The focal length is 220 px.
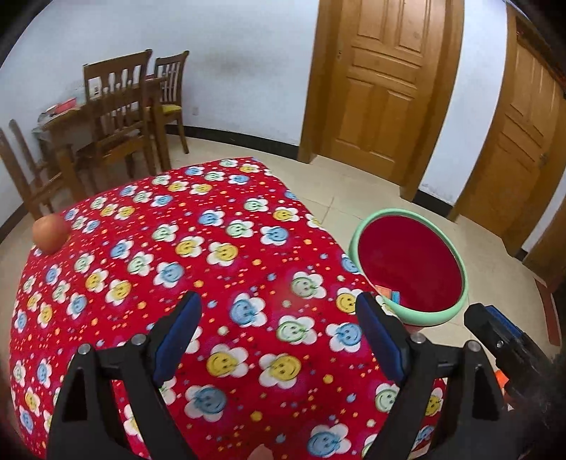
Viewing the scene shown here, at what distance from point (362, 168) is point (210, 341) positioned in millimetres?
1861

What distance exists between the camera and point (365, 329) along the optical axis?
96 mm

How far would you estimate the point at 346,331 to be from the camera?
202 millimetres

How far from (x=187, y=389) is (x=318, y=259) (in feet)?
0.685

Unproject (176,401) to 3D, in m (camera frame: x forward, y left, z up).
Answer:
(0.129, 0.092, -0.149)

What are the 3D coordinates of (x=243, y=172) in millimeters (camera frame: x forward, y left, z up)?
(420, 79, 114)

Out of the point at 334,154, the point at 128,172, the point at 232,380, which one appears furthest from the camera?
the point at 334,154

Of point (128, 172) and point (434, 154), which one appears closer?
point (434, 154)

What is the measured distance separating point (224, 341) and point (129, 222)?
0.248 metres

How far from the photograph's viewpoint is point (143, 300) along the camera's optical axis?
0.657 ft

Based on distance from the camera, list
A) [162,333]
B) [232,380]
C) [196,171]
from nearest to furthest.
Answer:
[162,333], [232,380], [196,171]

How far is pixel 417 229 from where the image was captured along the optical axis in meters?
0.408

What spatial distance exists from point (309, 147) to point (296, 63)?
27.22 inches

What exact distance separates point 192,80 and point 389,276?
220.8 cm

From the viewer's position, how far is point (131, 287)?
20.9 cm

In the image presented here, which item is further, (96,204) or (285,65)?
(285,65)

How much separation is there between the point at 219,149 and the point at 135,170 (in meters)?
0.769

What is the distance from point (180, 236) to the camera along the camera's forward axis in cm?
27.8

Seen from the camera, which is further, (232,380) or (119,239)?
(119,239)

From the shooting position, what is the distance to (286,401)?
148 millimetres

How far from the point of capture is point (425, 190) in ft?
4.578

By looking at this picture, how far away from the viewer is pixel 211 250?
265 mm

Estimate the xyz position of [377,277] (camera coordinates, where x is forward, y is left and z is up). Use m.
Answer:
(0.522, -0.247, -0.121)
